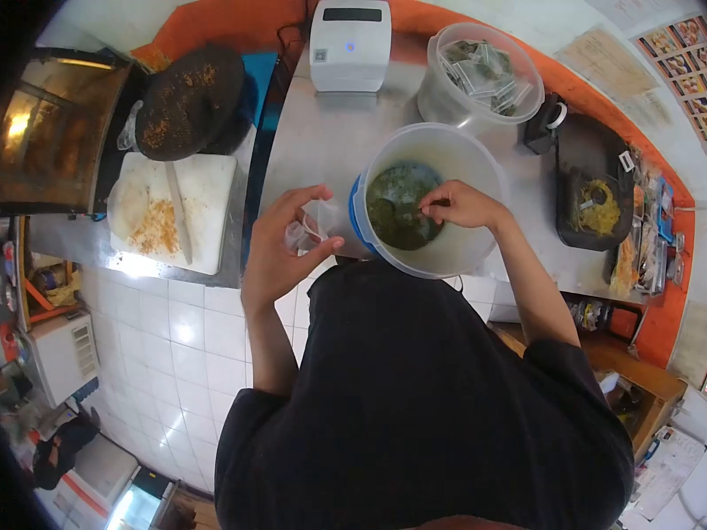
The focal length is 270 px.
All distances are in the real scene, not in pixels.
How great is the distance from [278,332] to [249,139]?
0.499 meters

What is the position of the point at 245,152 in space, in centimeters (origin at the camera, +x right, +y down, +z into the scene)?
(-27.9, -28.0, 60.3)

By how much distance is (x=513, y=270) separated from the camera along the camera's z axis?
14.28 inches

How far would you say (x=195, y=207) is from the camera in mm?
594

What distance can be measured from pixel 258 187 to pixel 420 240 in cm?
41.4

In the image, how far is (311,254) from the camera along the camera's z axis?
0.309m

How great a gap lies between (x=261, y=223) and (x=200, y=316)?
1.535 metres

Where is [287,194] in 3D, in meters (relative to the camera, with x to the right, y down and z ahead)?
(-0.075, -0.078, 0.290)

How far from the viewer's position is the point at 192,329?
149.0 cm

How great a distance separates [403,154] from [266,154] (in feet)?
1.093

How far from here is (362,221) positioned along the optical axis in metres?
0.412

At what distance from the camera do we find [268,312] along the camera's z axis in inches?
13.11

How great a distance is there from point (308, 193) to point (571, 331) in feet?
1.350

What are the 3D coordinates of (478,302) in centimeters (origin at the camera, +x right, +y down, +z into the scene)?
(76.1, 22.9, 151.8)

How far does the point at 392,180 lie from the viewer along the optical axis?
23.99 inches

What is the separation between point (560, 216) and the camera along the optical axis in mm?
653

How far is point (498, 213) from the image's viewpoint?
364mm
